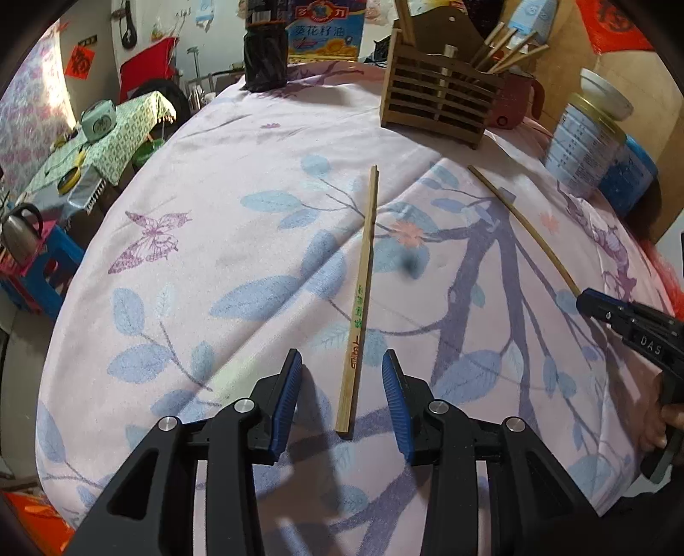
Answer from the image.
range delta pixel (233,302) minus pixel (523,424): 8.0 centimetres.
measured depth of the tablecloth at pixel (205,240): 16.2 centimetres.
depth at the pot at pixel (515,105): 30.6 centimetres.
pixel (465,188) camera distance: 23.1 centimetres.
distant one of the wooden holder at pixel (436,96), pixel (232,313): The wooden holder at pixel (436,96).
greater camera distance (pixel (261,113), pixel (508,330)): Pixel (261,113).
